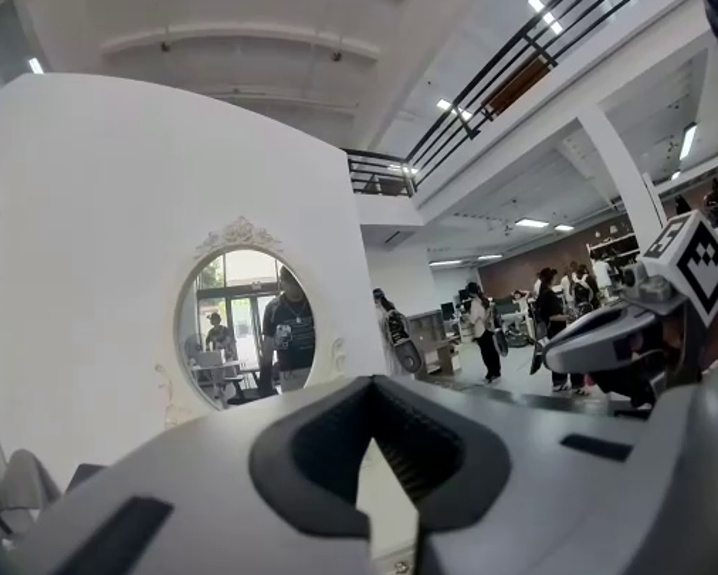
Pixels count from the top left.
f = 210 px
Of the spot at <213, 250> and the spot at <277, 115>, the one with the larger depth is the spot at <277, 115>.
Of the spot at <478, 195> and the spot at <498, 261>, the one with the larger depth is the spot at <498, 261>.
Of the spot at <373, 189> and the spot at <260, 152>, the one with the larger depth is the spot at <373, 189>.
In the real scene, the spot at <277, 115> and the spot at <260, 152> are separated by 15 ft, point to point.
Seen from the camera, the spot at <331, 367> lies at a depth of 2 ft.
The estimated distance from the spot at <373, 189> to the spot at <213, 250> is 10 ft.
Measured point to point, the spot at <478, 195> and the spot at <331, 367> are 10 ft apart.
